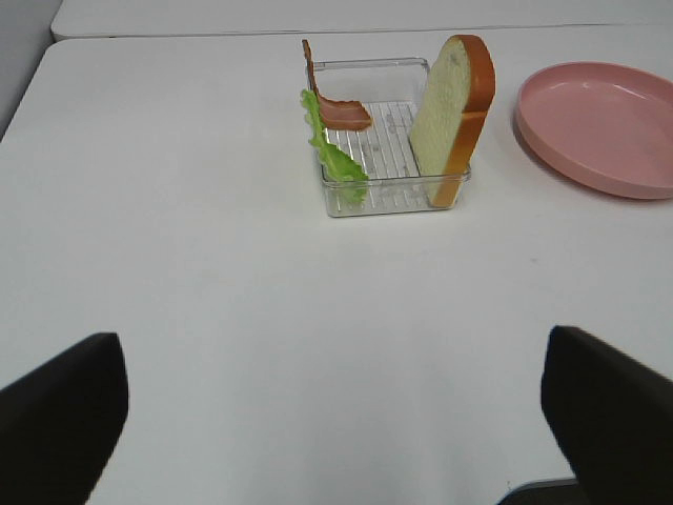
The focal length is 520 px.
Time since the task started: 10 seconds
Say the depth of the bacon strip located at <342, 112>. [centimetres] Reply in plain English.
The bacon strip located at <342, 112> has a depth from the camera of 58.1 cm.
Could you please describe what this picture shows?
A clear container holding a slice of bread, a green leaf and a reddish-brown strip sits on a white table near a plate, with dark gripper fingers at the lower edges.
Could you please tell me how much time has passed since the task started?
10 seconds
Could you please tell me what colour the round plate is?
Pink
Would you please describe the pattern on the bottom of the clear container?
The bottom of the container has a series of parallel slats or ridges.
